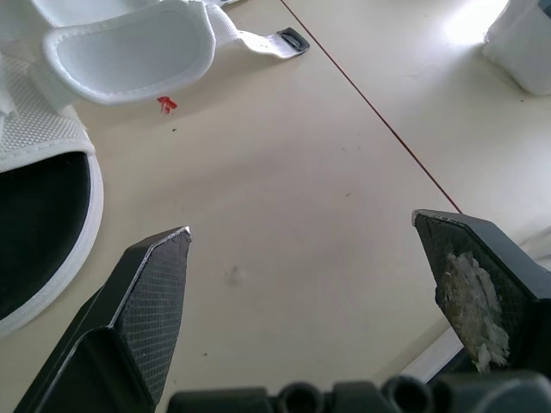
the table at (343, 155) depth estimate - 230 millimeters
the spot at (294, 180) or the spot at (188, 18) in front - the spot at (188, 18)
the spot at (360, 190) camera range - 222 millimeters
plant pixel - no plant in view
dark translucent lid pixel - dark translucent lid not visible
